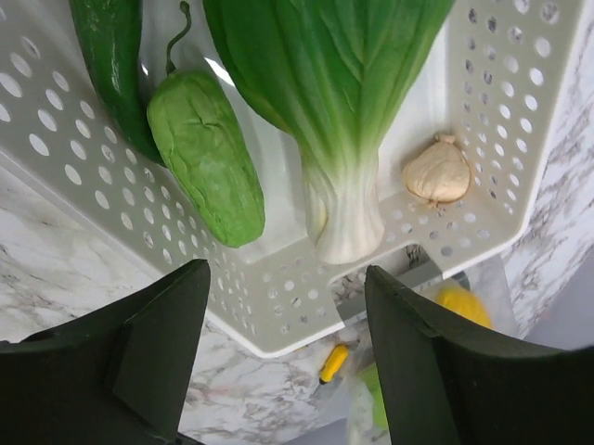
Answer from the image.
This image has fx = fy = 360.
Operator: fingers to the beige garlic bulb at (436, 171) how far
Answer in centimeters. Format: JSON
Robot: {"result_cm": 15.8}
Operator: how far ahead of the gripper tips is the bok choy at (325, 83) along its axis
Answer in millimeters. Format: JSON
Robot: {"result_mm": 56}
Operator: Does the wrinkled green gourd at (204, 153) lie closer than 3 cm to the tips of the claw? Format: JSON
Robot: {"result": false}
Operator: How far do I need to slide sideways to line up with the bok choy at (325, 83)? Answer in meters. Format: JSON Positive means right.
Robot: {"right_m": 0.017}
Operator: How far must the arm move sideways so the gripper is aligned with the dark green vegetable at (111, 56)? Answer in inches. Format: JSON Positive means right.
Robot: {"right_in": -2.7}
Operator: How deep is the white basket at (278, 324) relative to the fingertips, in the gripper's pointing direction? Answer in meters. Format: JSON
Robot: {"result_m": 0.037}
